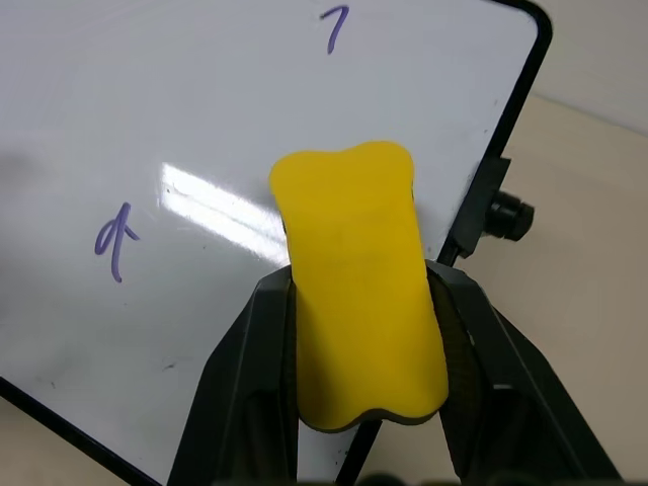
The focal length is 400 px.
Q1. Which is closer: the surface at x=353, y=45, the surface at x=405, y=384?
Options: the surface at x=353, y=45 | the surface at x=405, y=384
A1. the surface at x=405, y=384

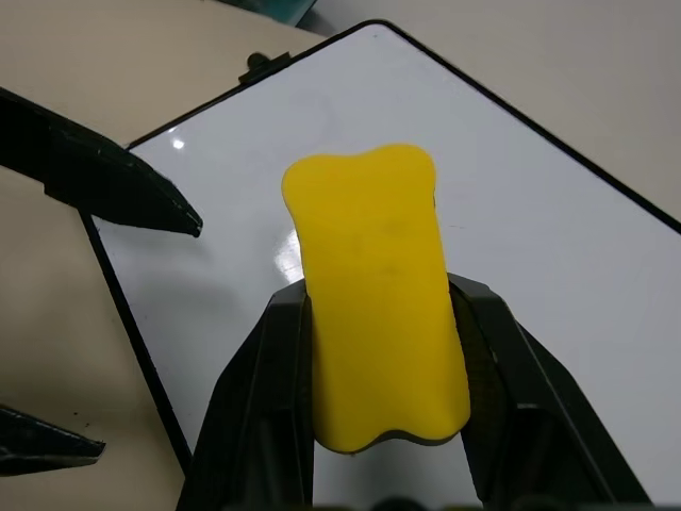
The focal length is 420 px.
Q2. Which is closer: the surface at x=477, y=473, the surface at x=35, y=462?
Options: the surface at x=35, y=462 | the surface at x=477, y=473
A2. the surface at x=477, y=473

